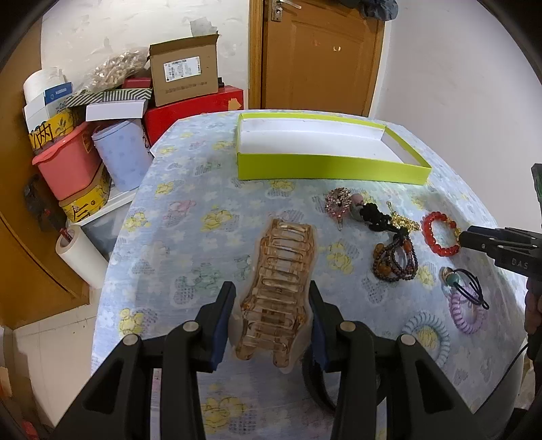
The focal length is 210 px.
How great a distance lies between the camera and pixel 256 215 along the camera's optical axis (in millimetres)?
191

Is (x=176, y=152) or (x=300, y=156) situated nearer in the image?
(x=300, y=156)

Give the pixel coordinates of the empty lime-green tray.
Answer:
(332, 166)

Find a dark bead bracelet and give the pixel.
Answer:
[395, 261]

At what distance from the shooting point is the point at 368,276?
0.498 ft

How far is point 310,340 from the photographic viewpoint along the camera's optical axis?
8.5 cm

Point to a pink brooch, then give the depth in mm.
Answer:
[337,200], 203 mm

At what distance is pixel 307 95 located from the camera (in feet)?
3.066

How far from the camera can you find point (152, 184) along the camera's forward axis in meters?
0.222

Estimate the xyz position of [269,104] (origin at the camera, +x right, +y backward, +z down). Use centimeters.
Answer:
(0.7, -89.2, -63.2)

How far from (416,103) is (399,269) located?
55.26 inches

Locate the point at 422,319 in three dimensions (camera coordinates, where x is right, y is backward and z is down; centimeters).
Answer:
(12.1, -12.0, 6.9)

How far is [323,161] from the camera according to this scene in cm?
21.4

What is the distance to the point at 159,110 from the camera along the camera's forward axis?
1.868ft

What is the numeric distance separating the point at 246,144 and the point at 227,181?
97mm

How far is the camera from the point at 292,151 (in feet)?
0.905

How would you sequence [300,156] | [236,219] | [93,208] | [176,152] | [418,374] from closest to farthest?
[418,374] < [236,219] < [300,156] < [176,152] < [93,208]

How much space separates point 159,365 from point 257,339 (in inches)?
1.70

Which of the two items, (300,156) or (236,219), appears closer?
(236,219)

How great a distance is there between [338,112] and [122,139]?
1191 mm
